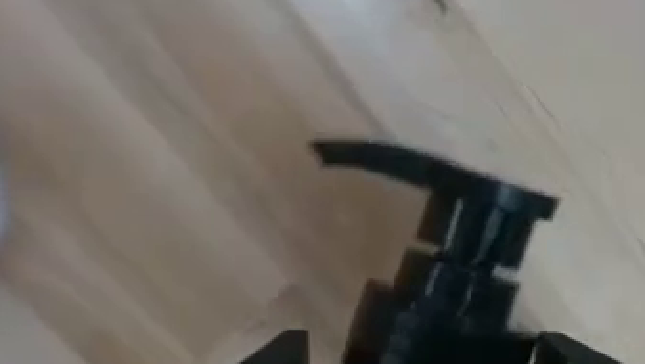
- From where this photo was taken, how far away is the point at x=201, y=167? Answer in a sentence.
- I'd estimate 13.1 cm.
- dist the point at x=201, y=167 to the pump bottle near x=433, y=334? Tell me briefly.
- approx 6.0 cm
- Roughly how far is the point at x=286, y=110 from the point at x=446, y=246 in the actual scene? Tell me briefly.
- Estimated: 4.6 cm.
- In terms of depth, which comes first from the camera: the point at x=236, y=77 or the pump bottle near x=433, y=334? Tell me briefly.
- Going with the pump bottle near x=433, y=334.
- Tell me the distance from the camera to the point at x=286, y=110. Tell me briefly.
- 13.1 cm from the camera.
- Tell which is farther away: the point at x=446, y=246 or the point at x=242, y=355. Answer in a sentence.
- The farther one is the point at x=242, y=355.
